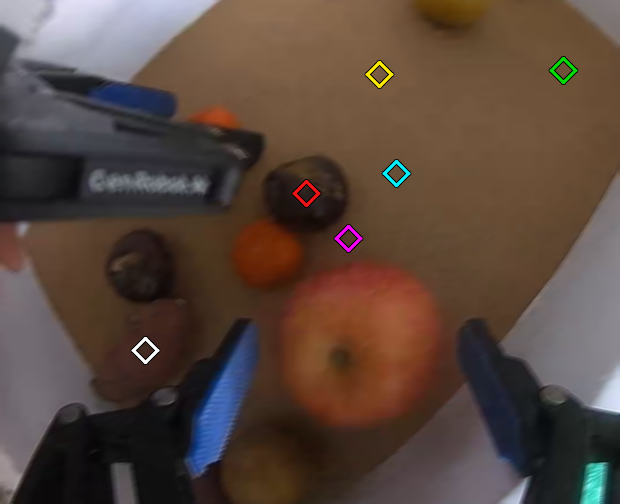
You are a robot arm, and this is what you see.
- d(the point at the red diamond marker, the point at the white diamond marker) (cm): 11.0
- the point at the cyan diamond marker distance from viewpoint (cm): 17.1
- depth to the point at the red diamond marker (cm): 15.5
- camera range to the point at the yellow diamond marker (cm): 17.7
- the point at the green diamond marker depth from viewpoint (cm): 16.1
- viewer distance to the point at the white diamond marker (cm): 15.8
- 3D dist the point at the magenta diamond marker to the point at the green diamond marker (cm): 17.9
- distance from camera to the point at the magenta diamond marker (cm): 17.2
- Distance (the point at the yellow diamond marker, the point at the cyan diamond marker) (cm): 6.0
